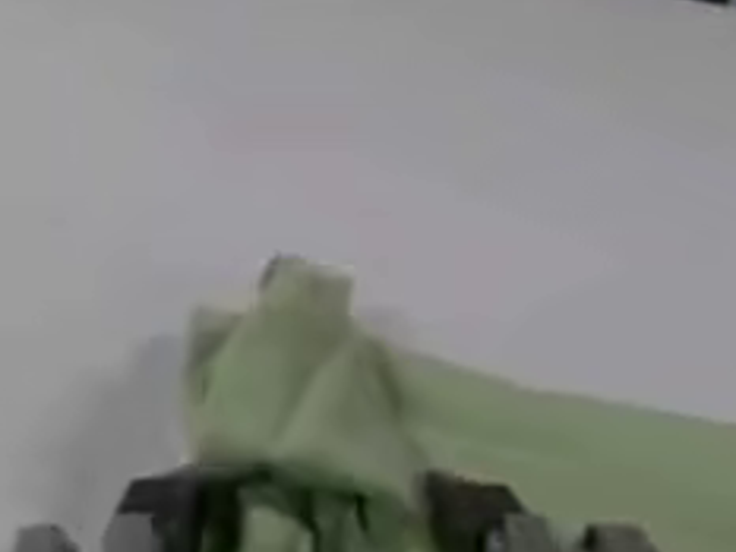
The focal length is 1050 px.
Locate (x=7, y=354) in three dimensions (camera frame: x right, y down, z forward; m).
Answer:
(-0.094, 0.021, 0.264)

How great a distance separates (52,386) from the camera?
25.9 centimetres

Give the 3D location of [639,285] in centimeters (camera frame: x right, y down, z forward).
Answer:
(8.7, 0.3, 35.2)

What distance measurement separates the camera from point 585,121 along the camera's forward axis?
43.5 cm

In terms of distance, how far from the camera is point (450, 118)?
1.357 ft

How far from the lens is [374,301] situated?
1.030 feet

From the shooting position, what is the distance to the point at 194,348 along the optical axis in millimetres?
275

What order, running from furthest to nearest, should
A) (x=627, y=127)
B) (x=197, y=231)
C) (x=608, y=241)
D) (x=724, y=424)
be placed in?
(x=627, y=127)
(x=608, y=241)
(x=197, y=231)
(x=724, y=424)

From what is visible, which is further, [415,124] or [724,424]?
[415,124]

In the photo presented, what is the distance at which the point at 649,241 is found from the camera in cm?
37.4

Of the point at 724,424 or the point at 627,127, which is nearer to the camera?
the point at 724,424

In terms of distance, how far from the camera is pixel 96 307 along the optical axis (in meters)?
0.285

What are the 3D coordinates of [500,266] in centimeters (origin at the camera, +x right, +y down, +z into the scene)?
(4.2, -0.3, 34.2)

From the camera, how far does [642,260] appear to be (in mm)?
364

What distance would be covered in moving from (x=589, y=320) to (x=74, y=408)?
0.527 ft

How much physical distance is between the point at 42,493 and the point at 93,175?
0.131 metres

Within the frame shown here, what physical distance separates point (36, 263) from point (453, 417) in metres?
0.126

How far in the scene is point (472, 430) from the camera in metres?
0.276

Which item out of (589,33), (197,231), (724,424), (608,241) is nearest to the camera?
(724,424)

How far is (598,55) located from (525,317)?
0.678ft
